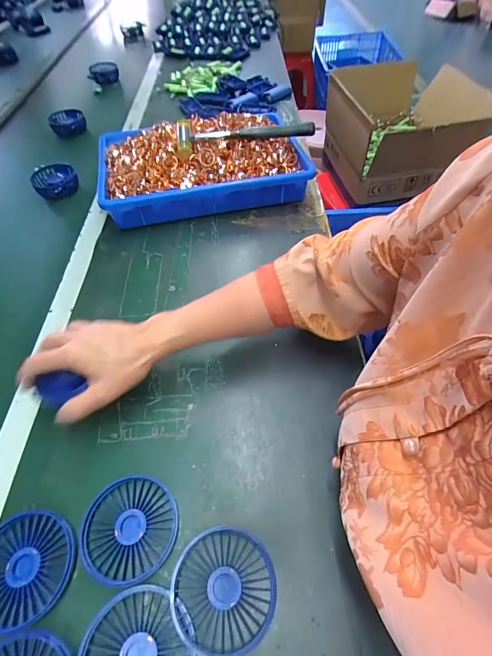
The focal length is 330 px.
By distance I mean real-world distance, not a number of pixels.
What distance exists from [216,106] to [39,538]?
0.945m

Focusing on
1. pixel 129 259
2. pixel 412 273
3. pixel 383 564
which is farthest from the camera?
pixel 129 259

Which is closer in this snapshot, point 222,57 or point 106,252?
point 106,252

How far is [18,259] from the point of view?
68.4 centimetres

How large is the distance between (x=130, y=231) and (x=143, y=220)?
32 millimetres

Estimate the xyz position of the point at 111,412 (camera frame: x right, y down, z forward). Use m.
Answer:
(-0.155, 0.098, 0.381)

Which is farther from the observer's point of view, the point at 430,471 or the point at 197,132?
the point at 197,132

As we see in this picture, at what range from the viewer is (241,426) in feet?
1.232

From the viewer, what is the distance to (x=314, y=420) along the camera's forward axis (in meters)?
0.373

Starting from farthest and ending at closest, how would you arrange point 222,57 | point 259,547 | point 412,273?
point 222,57 > point 259,547 > point 412,273

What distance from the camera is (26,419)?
14.03 inches

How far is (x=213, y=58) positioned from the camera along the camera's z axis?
1049 mm

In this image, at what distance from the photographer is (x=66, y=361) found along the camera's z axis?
338 mm

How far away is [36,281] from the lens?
71.8 cm

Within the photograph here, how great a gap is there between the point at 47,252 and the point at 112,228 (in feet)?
0.722

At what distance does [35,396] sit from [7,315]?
48.1 centimetres

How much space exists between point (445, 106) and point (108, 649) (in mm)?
1516

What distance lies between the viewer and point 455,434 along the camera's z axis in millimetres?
207

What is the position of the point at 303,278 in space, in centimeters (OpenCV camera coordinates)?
(6.1, -5.3, 35.4)

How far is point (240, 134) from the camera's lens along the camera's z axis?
0.589 m

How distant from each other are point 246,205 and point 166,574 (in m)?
0.533

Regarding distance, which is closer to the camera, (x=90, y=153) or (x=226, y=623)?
(x=226, y=623)

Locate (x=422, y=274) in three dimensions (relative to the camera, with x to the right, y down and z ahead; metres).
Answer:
(0.142, -0.043, 0.267)
